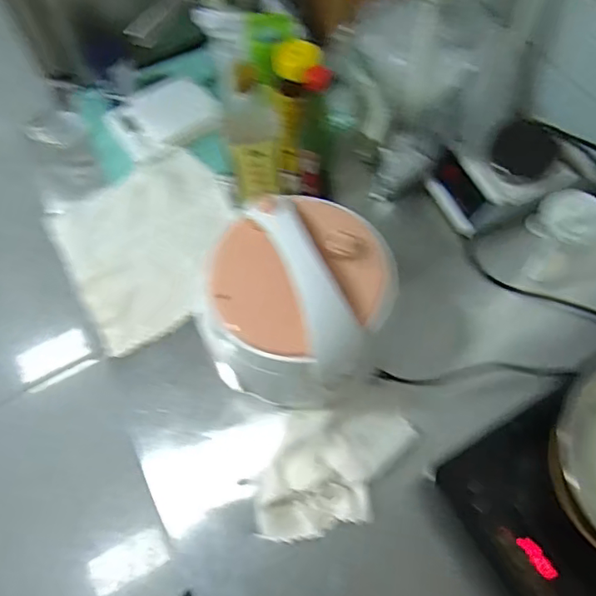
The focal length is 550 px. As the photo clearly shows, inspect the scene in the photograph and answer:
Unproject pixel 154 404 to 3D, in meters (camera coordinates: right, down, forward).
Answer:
(-0.409, 0.305, 1.573)

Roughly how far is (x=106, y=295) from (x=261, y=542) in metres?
0.411

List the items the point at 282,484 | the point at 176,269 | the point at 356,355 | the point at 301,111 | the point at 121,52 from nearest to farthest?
the point at 356,355 < the point at 282,484 < the point at 301,111 < the point at 176,269 < the point at 121,52

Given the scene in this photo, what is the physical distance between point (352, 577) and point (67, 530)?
110.8 centimetres

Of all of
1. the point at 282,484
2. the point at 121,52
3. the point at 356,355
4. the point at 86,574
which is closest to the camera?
the point at 356,355

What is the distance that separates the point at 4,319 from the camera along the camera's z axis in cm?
185.6

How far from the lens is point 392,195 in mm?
886

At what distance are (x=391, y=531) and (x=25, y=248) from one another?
1731 millimetres

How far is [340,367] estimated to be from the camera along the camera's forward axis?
588 mm

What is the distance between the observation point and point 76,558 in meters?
1.445

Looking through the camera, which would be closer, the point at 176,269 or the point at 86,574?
the point at 176,269

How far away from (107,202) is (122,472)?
90.1 cm

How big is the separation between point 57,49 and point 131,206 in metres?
0.326

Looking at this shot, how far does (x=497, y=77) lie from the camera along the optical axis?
0.881 metres

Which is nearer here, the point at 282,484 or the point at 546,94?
the point at 282,484

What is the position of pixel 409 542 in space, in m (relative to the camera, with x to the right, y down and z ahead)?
(0.135, 0.295, 0.666)

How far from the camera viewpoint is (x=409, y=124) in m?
0.838

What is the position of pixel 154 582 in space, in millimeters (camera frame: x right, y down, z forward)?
(-351, 696, 1351)

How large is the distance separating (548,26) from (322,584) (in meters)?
0.854

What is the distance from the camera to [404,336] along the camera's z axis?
92.7cm

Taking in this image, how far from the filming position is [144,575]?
4.483 ft

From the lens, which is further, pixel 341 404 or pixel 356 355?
pixel 341 404

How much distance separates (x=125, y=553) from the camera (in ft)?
4.624
